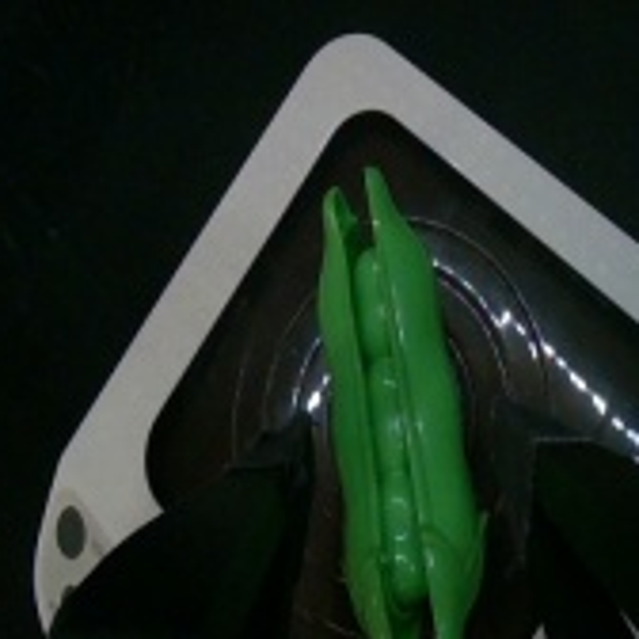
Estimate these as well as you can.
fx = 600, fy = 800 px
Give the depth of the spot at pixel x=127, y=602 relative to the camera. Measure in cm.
around 7.7 centimeters
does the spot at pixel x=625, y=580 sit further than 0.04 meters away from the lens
yep
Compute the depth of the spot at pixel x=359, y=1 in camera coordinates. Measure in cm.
around 23.6 centimeters
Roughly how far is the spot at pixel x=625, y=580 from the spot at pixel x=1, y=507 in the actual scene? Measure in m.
around 0.219 meters
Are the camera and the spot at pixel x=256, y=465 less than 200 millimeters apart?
yep
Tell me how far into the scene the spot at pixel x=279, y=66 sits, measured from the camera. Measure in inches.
around 9.4 inches
